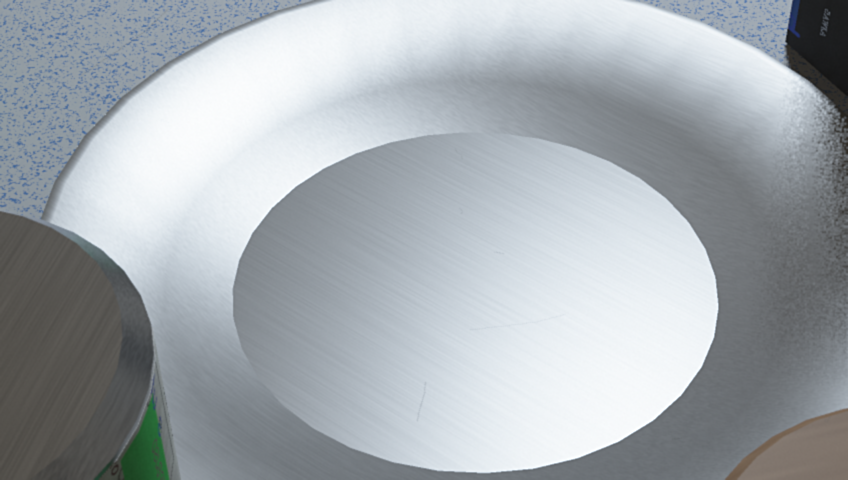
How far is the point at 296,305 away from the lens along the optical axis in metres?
0.377

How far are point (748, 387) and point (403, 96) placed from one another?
0.444 ft

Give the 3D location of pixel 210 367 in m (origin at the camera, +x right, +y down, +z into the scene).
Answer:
(-0.049, 0.029, 0.357)

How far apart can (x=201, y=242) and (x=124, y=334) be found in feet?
0.546

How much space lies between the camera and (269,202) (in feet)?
1.328

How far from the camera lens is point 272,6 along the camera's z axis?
480 mm

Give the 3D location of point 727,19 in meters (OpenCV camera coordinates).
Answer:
(0.093, -0.067, 0.472)

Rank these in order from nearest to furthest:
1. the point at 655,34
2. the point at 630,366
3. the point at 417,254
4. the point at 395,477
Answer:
the point at 395,477, the point at 630,366, the point at 417,254, the point at 655,34

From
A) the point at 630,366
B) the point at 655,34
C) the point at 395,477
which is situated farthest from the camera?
the point at 655,34

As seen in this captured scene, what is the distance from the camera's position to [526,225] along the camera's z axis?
39.8 cm

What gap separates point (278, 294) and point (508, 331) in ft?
0.189

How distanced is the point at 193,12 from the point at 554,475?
212mm

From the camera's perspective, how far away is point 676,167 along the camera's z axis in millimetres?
409

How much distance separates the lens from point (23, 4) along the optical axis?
483 mm

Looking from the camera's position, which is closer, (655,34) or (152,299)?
(152,299)

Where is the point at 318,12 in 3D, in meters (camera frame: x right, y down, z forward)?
(-0.030, -0.064, 0.436)

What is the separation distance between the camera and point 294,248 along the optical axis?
392mm

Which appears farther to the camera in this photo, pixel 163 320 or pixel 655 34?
pixel 655 34

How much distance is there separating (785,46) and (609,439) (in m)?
0.168

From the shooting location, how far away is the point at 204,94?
16.35 inches

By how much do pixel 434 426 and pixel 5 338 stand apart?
143 mm

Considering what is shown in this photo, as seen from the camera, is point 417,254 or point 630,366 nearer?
point 630,366

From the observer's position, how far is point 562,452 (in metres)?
0.342
